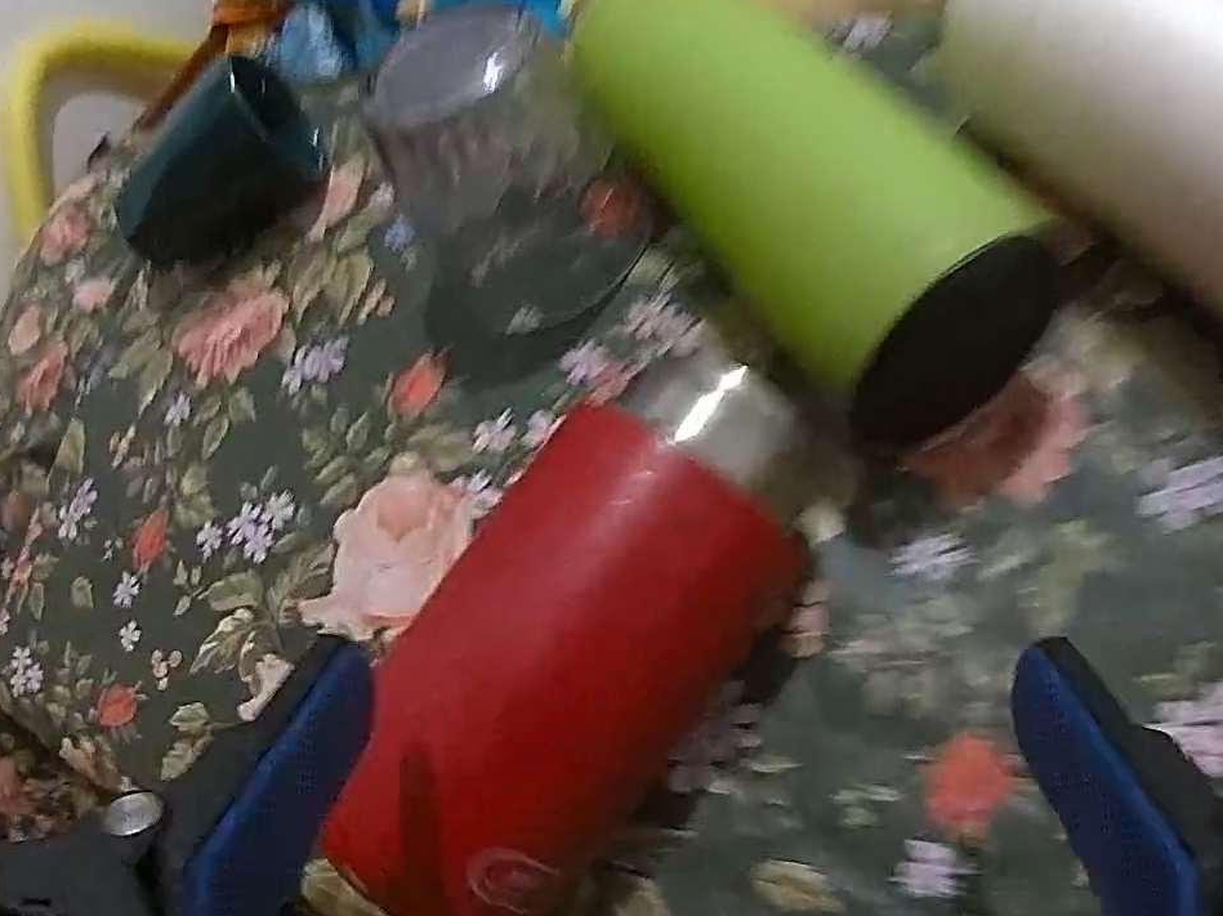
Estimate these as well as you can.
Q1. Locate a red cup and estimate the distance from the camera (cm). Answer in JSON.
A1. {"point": [568, 660], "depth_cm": 14.0}

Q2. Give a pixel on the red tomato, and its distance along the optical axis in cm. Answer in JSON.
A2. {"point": null, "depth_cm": null}

